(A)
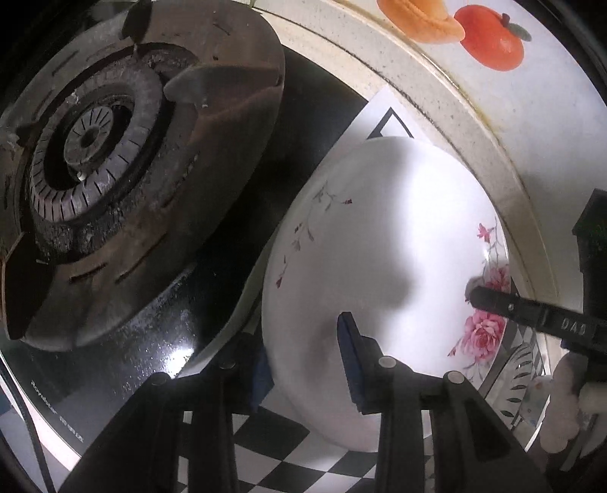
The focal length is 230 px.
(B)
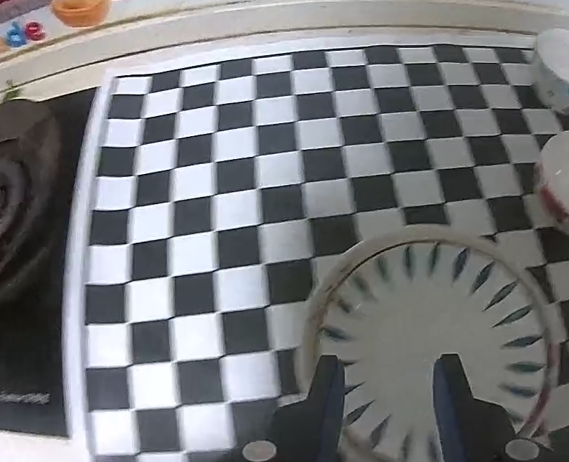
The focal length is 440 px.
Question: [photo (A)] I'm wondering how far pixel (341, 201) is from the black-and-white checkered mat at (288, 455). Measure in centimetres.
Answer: 16.3 cm

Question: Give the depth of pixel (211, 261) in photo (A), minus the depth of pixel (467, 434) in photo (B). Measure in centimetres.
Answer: 2.8 cm

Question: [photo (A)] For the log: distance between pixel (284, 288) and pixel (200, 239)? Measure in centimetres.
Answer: 4.5 cm

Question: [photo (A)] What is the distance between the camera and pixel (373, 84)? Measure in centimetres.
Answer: 14.1 cm

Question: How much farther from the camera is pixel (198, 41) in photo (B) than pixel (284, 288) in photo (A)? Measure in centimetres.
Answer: 47.3 cm

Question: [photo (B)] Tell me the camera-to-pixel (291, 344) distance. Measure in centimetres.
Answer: 37.0 cm

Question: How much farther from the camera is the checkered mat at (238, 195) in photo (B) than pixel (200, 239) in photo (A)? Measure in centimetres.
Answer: 34.6 cm

